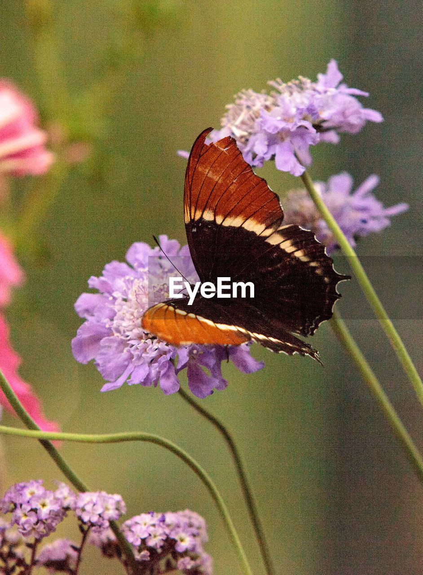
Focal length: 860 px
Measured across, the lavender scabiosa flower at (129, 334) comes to four centimetres.
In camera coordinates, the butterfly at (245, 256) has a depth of twenty-three centimetres.
